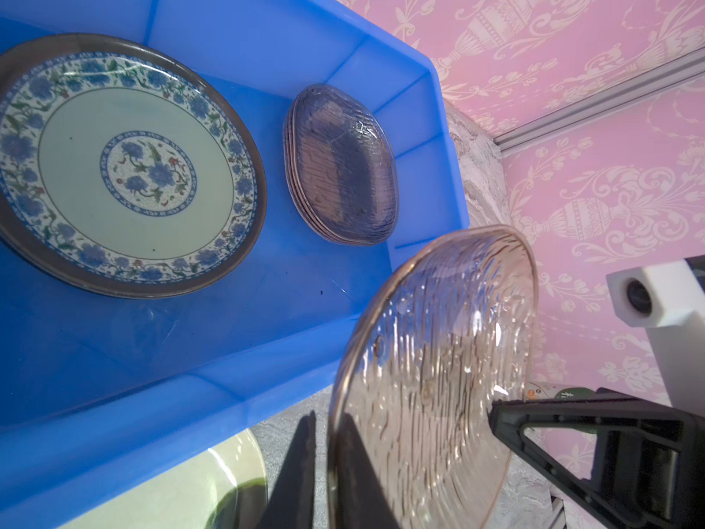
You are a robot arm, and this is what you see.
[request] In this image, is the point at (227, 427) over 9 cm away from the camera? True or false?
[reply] true
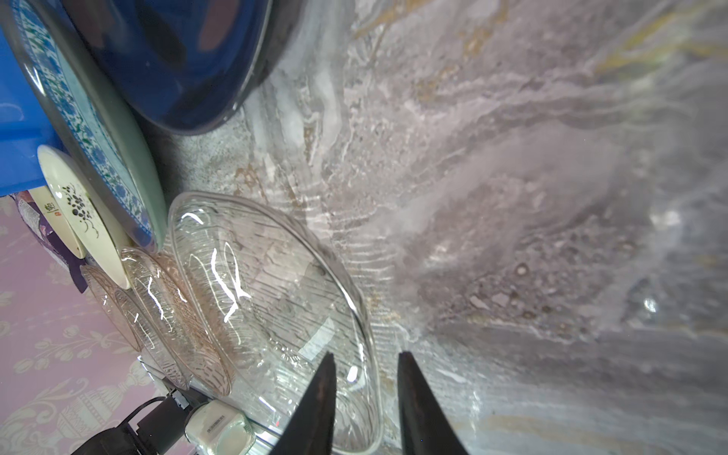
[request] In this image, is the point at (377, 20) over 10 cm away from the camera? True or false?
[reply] false
